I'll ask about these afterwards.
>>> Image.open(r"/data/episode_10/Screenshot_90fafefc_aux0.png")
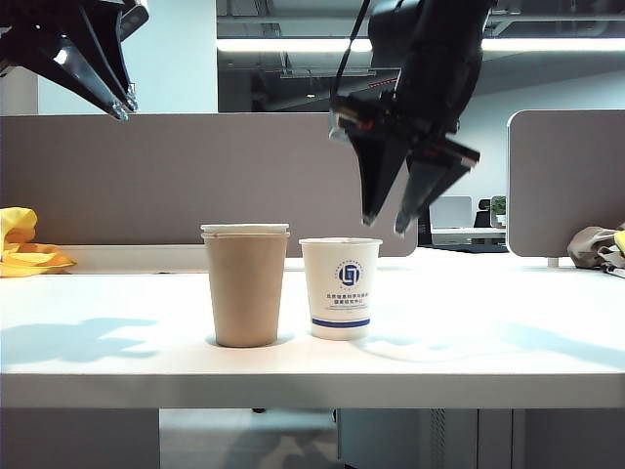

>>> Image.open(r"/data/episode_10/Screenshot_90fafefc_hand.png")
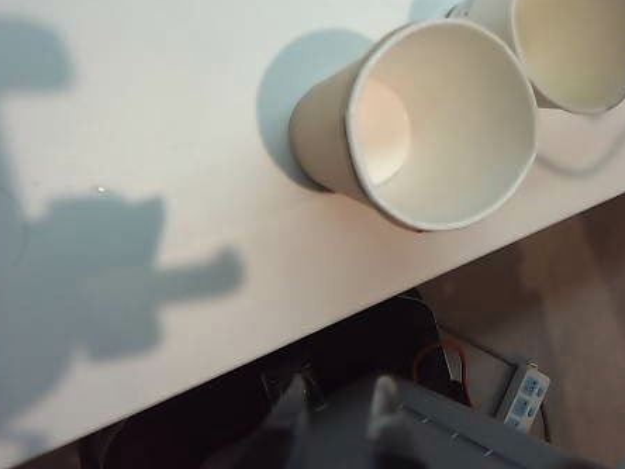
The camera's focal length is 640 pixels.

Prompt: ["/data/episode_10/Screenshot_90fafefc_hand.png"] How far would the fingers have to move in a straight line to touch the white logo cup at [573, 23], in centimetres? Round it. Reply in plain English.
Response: It's 25 cm.

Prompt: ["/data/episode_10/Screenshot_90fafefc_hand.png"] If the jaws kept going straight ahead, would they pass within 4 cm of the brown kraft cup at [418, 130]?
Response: Nope.

